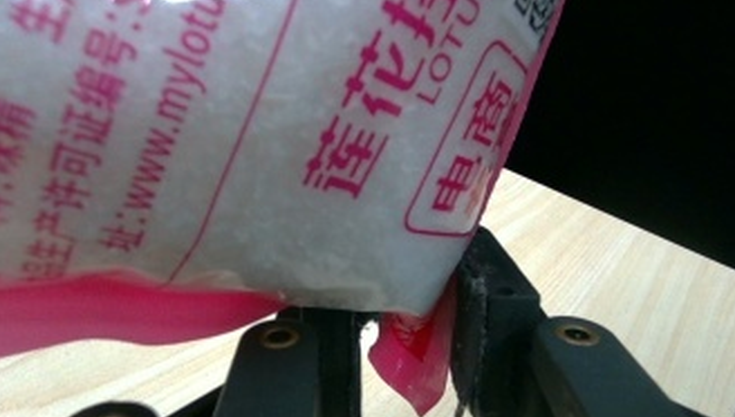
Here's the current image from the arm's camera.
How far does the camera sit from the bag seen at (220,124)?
5.3 cm
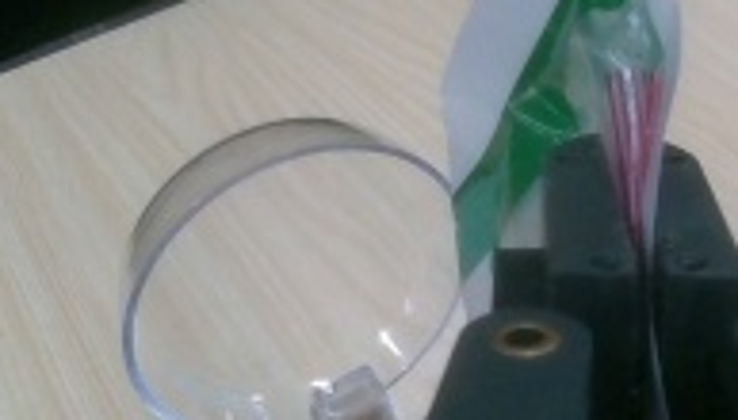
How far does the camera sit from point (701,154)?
39.4 cm
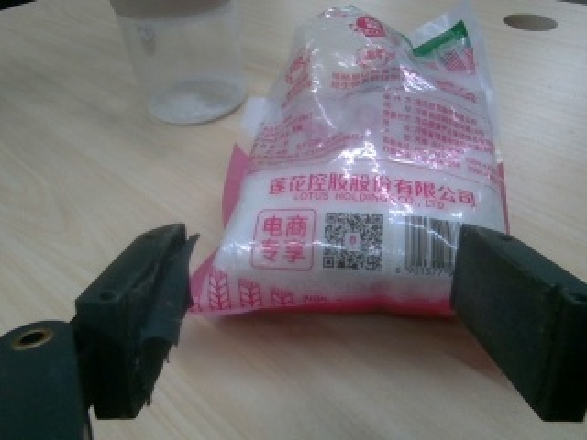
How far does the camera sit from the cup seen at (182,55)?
25.7 cm
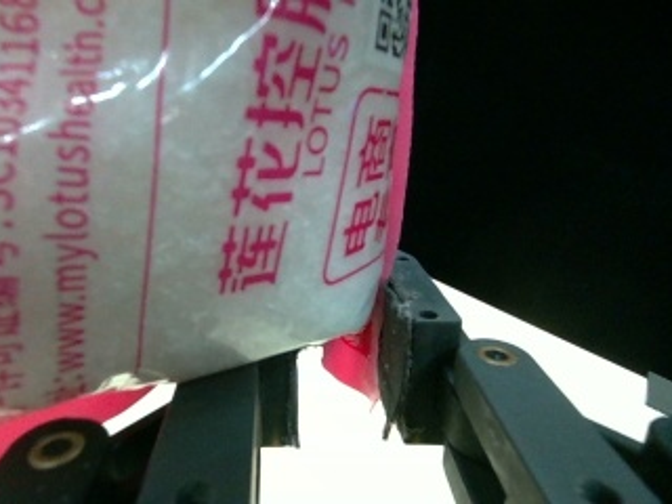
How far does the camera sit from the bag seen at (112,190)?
4.8 cm
